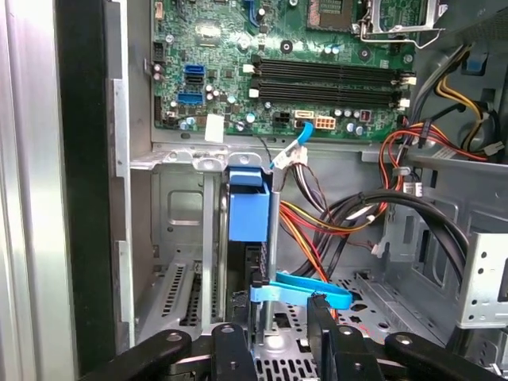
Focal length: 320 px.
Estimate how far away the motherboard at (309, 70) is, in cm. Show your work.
Actual size ~ 24.5 cm
Endpoints: (152, 70), (410, 70)
Apparent size = 410 - 152 = 258 px
Depth = focal length * actual size / apparent size = 320 * 24.5 / 258 = 30.4 cm
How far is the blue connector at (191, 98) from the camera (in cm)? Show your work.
Actual size ~ 2.4 cm
Endpoints: (177, 98), (203, 98)
Apparent size = 203 - 177 = 26 px
Depth = focal length * actual size / apparent size = 320 * 2.4 / 26 = 29.5 cm
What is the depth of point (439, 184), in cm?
26.5
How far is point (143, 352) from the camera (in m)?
0.094
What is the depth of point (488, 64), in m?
0.320
